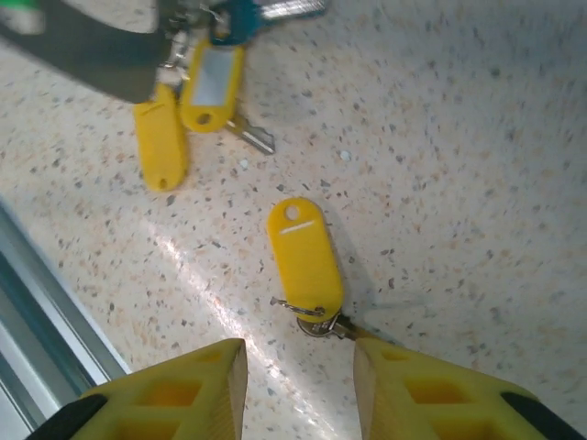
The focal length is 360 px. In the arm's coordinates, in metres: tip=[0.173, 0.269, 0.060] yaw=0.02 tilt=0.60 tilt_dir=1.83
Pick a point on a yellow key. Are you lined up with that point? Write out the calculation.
Yellow key: at (296, 228)
Where the gripper would land if lowered vertically: (318, 329)
Error right in the picture ≈ -0.007 m
Error up in the picture ≈ 0.038 m
Picture right, in the arm's axes = (cos(yaw), sin(yaw)) = (cos(0.02), sin(0.02)) = (1.000, 0.020)
Picture up, in the arm's axes = (-sin(yaw), cos(yaw)) = (-0.020, 1.000)
Move = error right × picture right + error up × picture up = -0.007 × (1.000, 0.020) + 0.038 × (-0.020, 1.000) = (-0.008, 0.038) m
New position = tip + move = (0.173, 0.269) + (-0.008, 0.038) = (0.165, 0.307) m
Distance to move = √((-0.008)² + 0.038²) = 0.039 m
Lined up (within 0.02 m)? 0.039 ≥ 0.02, so no
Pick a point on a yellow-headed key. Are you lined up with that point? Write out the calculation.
Yellow-headed key: at (160, 128)
Where the gripper would land if lowered vertically: (318, 329)
Error right in the picture ≈ -0.065 m
Error up in the picture ≈ 0.083 m
Picture right, in the arm's axes = (cos(yaw), sin(yaw)) = (cos(0.02), sin(0.02)) = (1.000, 0.020)
Picture up, in the arm's axes = (-sin(yaw), cos(yaw)) = (-0.020, 1.000)
Move = error right × picture right + error up × picture up = -0.065 × (1.000, 0.020) + 0.083 × (-0.020, 1.000) = (-0.067, 0.082) m
New position = tip + move = (0.173, 0.269) + (-0.067, 0.082) = (0.106, 0.351) m
Distance to move = √((-0.067)² + 0.082²) = 0.106 m
Lined up (within 0.02 m)? 0.106 ≥ 0.02, so no
